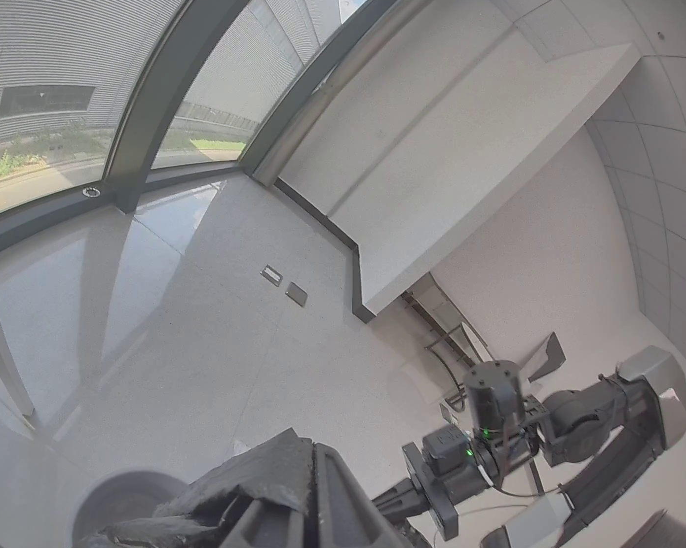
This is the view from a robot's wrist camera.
point (370, 220) camera depth: 2.6 meters
range to point (260, 357): 0.8 meters
point (259, 209) vs point (263, 416) depth delta: 1.1 meters
point (259, 209) distance from point (392, 222): 1.2 meters
closest to lens, point (392, 222) or point (390, 263): point (390, 263)
depth of point (150, 166): 0.8 meters
